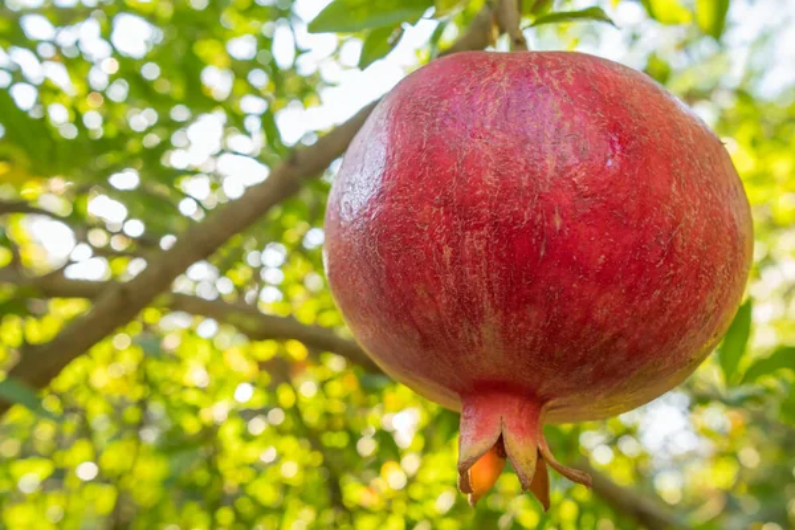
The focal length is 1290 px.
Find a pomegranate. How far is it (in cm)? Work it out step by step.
Pixel: (535, 247)
Edge pixels: (329, 274), (750, 219)
Apparent span = √((750 - 329)² + (274 - 219)²) = 425 px
Physical span ≈ 9.1 cm
Distance from the camera = focal length × physical span / apparent span = 1290 × 9.1 / 425 = 27.6 cm
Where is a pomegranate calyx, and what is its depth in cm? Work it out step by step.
Pixel: (504, 443)
Edge pixels: (461, 410), (588, 485)
Apparent span = √((588 - 461)² + (485 - 410)²) = 147 px
Physical span ≈ 3.3 cm
Distance from the camera = focal length × physical span / apparent span = 1290 × 3.3 / 147 = 29.0 cm
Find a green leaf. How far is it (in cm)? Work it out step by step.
Pixel: (574, 16)
Edge pixels: (535, 19), (607, 16)
Apparent span = √((607 - 535)² + (19 - 16)²) = 72 px
Physical span ≈ 1.9 cm
Distance from the camera = focal length × physical span / apparent span = 1290 × 1.9 / 72 = 34.0 cm
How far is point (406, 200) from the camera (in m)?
0.28
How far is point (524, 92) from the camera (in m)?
0.28
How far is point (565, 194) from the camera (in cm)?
26.8
